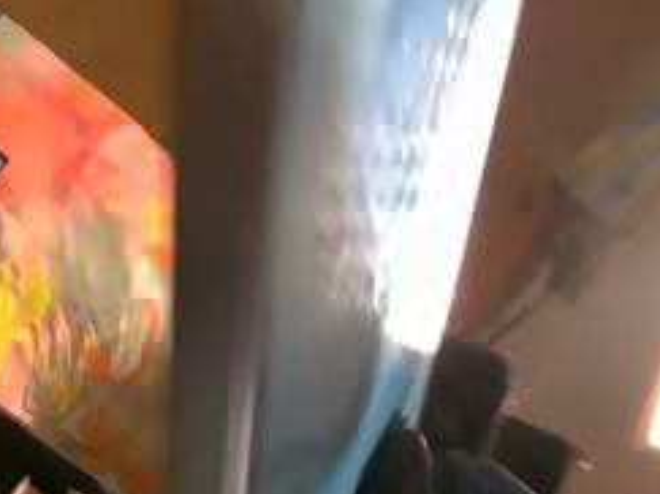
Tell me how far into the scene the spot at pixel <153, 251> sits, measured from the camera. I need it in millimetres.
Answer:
2798 mm.
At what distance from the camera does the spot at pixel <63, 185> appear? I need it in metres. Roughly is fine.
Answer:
2.64 m.
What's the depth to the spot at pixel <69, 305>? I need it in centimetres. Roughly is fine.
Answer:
286 cm.
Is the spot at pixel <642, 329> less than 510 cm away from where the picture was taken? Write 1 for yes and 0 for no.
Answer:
1
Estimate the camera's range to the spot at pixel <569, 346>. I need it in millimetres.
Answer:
2835 mm.
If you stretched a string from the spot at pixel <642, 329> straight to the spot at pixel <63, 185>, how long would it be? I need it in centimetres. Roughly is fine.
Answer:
178 cm.
